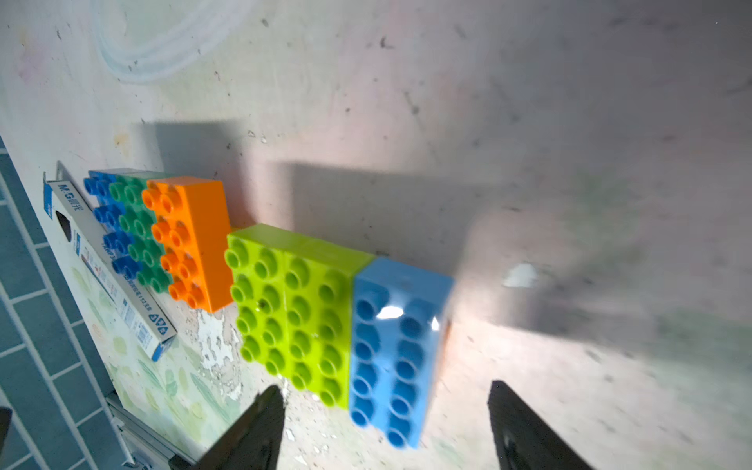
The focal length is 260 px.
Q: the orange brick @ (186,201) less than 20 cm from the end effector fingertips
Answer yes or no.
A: yes
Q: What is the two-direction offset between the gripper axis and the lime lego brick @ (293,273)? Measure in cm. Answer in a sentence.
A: The offset is 3 cm to the left and 3 cm up.
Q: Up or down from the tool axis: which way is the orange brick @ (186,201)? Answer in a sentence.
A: In the tool frame, the vertical direction toward the orange brick @ (186,201) is up.
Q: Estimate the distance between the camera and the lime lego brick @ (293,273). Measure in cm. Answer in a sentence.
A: It's roughly 10 cm from the lens.
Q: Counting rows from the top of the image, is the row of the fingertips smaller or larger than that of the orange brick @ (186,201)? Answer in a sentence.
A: The row number is larger for the fingertips.
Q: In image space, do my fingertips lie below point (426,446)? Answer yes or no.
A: No.
